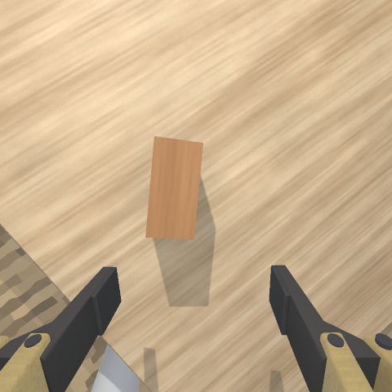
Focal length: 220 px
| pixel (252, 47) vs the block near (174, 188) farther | pixel (252, 47) |
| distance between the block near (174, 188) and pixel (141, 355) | 0.14 meters |
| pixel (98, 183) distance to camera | 0.16 meters |
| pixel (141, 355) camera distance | 0.17 meters |
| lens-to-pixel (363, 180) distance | 0.19 meters |
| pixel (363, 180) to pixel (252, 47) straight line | 0.15 meters |
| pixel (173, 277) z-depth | 0.17 meters |
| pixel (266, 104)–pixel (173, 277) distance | 0.16 meters |
